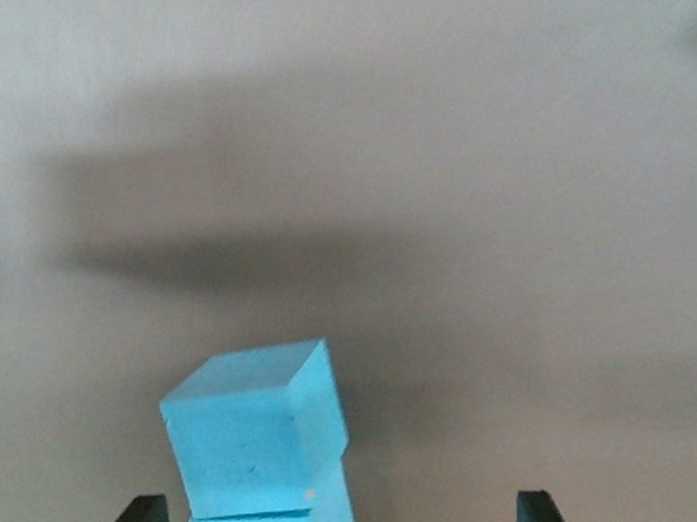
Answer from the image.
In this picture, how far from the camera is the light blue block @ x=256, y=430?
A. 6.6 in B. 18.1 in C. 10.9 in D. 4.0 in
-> C. 10.9 in
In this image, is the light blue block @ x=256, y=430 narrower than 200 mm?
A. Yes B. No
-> A. Yes
